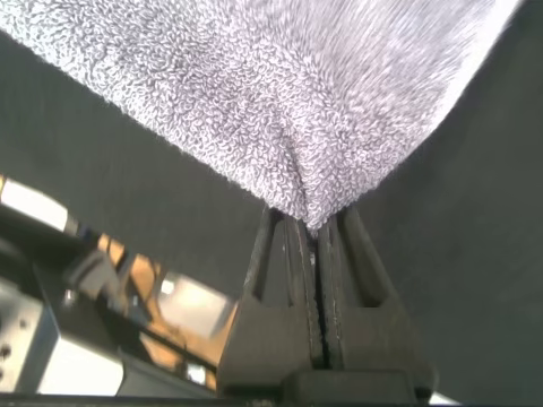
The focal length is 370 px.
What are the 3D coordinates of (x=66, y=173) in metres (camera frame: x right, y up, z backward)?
(-0.129, 0.019, -0.232)

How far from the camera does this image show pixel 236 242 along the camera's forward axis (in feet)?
0.781

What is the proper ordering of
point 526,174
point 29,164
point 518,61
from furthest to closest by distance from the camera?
point 29,164 → point 526,174 → point 518,61

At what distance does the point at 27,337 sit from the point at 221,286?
0.161m

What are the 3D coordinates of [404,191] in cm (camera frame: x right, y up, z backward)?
(7.8, 0.7, -21.4)

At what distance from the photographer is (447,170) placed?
206 mm

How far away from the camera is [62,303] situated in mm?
284

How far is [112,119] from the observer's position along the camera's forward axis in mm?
216

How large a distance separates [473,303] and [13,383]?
13.55 inches

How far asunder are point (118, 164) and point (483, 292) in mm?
244

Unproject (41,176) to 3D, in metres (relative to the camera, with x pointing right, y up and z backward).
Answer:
(-0.147, 0.017, -0.235)

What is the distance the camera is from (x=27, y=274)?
29.3 centimetres

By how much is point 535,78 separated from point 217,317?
0.798ft

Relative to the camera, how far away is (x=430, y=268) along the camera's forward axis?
0.230 meters

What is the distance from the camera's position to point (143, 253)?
24.9 centimetres

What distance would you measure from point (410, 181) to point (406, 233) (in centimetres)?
3.3

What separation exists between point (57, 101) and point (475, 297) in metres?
0.286

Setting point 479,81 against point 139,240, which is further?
point 139,240

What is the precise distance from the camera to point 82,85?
0.211 metres

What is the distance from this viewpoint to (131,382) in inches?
10.47

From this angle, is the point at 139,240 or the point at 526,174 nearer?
the point at 526,174

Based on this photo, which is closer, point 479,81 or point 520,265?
point 479,81

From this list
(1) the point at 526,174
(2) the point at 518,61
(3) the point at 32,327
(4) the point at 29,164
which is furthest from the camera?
(3) the point at 32,327
